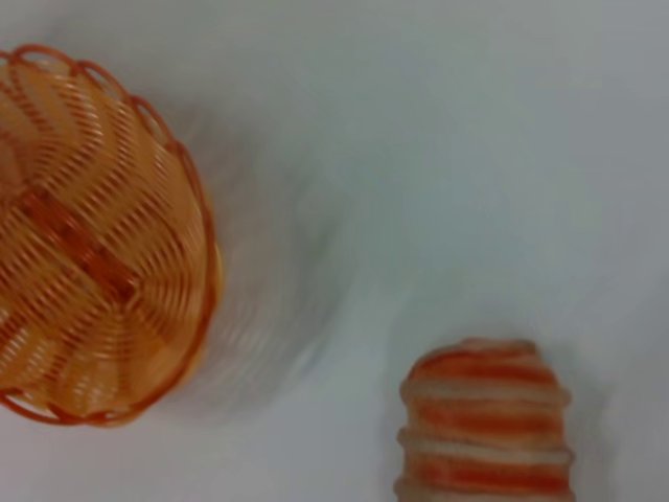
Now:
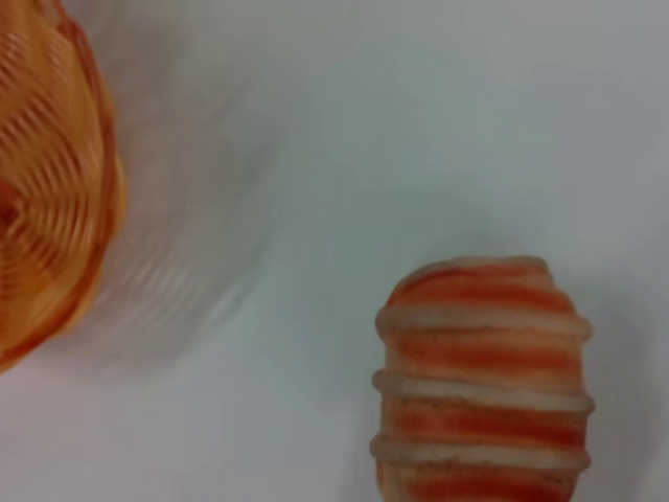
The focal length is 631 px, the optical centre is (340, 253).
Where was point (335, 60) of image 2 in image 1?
[389, 145]
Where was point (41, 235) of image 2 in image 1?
[154, 307]
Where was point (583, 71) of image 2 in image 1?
[609, 142]
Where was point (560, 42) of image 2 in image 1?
[587, 117]
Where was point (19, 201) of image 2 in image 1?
[135, 280]
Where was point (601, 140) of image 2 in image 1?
[629, 202]
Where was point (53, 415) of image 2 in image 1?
[169, 456]
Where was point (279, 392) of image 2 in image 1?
[354, 433]
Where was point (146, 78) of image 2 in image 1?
[234, 170]
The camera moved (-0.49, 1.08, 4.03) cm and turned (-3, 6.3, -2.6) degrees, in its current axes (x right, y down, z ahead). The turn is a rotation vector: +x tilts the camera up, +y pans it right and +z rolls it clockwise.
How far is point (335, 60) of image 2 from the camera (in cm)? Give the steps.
Match in image 1: (389, 145)
Lens distortion: small
Without the rotation = (389, 145) rotated by (3, -6.3, 2.6) degrees = (325, 112)
Parallax in y = 112 - 60 = 52 px
Pixels from centre = 112 - 253 = -141 px
Depth = (focal length * move down - pixels from centre * move ahead) / parallax = (631 * 1.08 - (-141) * 4.03) / 52 = (681.48 - (-568.23)) / 52 = 1249.71 / 52 = 24.0 cm
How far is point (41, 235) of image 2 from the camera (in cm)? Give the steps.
Match in image 1: (154, 307)
Lens distortion: small
Without the rotation = (154, 307) rotated by (3, -6.3, 2.6) degrees = (75, 265)
Parallax in x = 75 - 41 = 34 px
Pixels from centre = 75 - 340 = -265 px
Depth = (focal length * move right - pixels from centre * move ahead) / parallax = (631 * (-0.49) - (-265) * 4.03) / 34 = (-309.19 - (-1067.95)) / 34 = 758.76 / 34 = 22.3 cm
